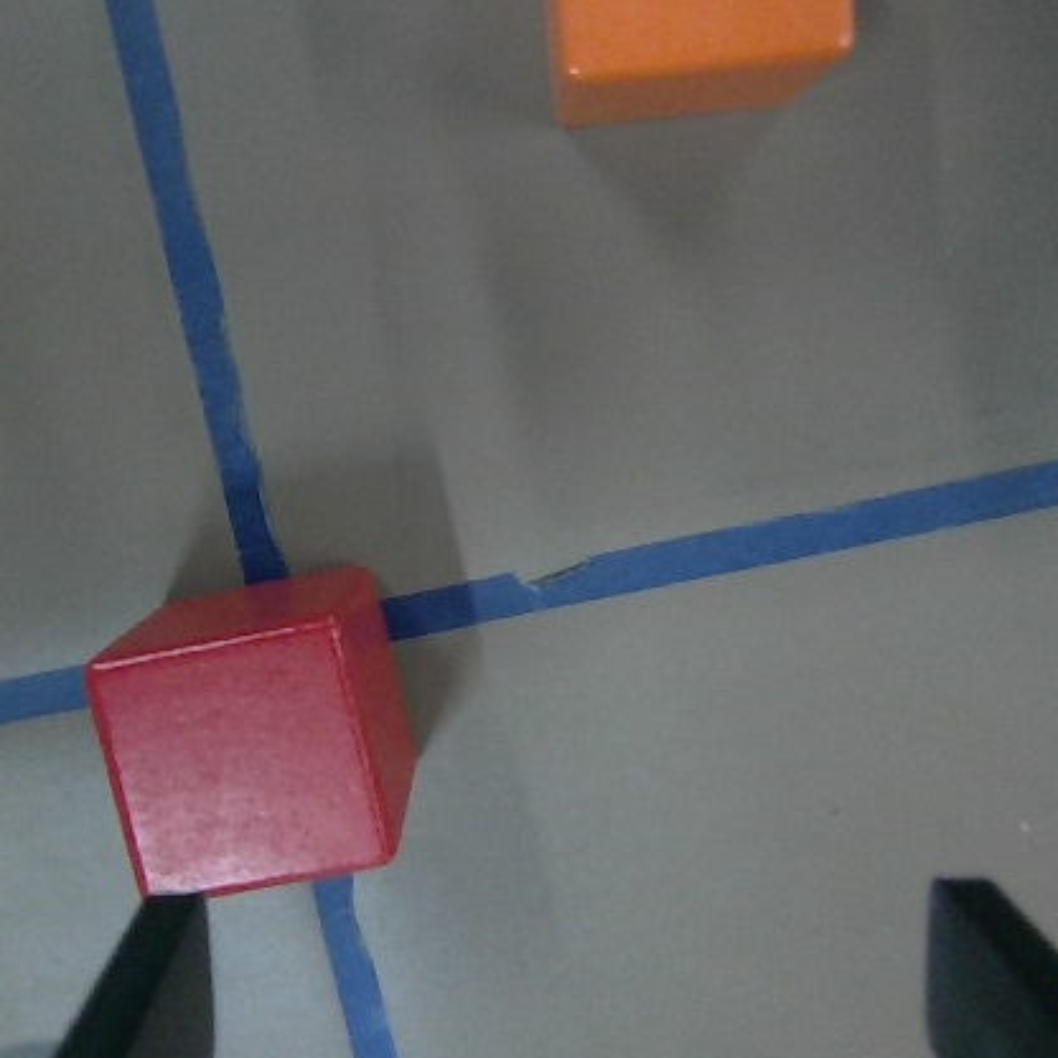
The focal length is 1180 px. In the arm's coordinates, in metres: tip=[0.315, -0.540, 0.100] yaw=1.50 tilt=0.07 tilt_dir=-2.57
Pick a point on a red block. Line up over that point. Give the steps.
Red block: at (250, 708)
Going straight down, the gripper lands at: (546, 715)
Offset right in the image ≈ -0.055 m
Offset up in the image ≈ 0.015 m
Image right, in the arm's axes = (cos(yaw), sin(yaw)) = (cos(1.50), sin(1.50)) = (0.071, 0.997)
Image up, in the arm's axes = (-sin(yaw), cos(yaw)) = (-0.997, 0.071)
Move = offset right × image right + offset up × image up = -0.055 × (0.071, 0.997) + 0.015 × (-0.997, 0.071) = (-0.019, -0.054) m
Goal = tip + move = (0.315, -0.540) + (-0.019, -0.054) = (0.296, -0.594) m
Length of the move = √((-0.019)² + (-0.054)²) = 0.057 m
Lined up before moving (within 0.02 m)? 0.057 ≥ 0.02, so no
